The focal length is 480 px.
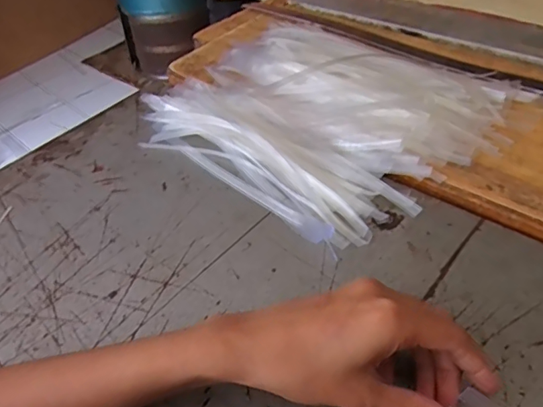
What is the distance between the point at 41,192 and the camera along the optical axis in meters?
0.436

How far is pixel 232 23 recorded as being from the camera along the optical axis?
2.063ft

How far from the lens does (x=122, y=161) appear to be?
17.89 inches

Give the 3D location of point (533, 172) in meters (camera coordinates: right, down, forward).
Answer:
(0.205, -0.024, 0.375)

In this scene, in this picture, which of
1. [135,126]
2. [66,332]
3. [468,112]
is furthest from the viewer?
[135,126]

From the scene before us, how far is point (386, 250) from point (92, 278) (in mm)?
215

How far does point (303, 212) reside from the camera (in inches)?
14.78

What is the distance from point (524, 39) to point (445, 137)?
0.684ft

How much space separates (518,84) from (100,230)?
39.1cm

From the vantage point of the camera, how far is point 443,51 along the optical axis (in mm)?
525

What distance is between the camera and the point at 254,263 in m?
0.350

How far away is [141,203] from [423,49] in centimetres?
34.6

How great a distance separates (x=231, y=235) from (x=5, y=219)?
20.1 cm

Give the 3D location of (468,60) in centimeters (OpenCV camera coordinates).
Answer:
(20.8, -15.1, 50.6)

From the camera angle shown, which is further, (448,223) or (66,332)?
(448,223)

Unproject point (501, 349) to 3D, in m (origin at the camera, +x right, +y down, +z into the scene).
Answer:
(0.135, 0.086, 0.283)

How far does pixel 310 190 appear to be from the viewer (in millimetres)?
386

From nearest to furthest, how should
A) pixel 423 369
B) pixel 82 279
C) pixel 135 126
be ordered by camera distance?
pixel 423 369 < pixel 82 279 < pixel 135 126

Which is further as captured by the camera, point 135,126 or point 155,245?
point 135,126

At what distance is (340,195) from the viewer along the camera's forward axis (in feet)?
1.253

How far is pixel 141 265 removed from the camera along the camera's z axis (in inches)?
14.17

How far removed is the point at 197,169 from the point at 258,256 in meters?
0.122

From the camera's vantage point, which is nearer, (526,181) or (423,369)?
(423,369)
